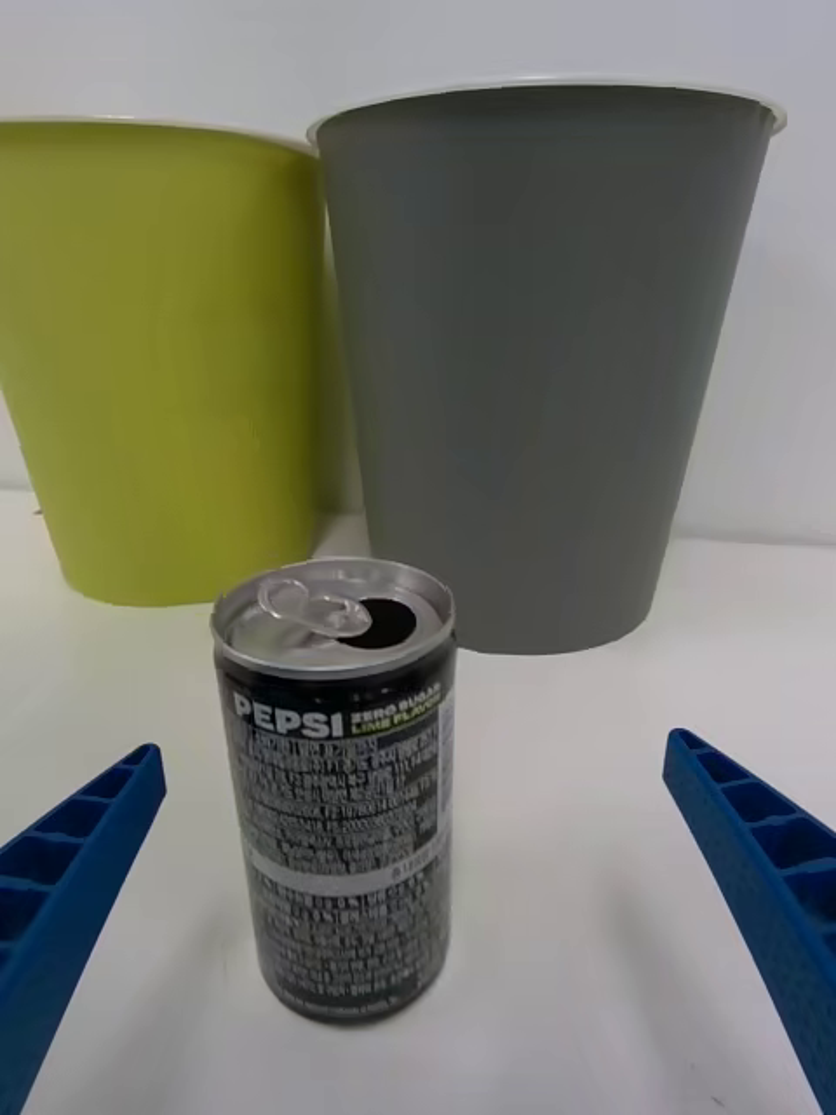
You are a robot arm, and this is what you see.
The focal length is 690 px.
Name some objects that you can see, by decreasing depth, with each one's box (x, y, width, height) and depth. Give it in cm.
- yellow-green trash bin: [0, 122, 324, 483]; 30.9 cm
- gray trash bin: [315, 85, 467, 568]; 25.3 cm
- black soda can: [212, 558, 244, 465]; 12.5 cm

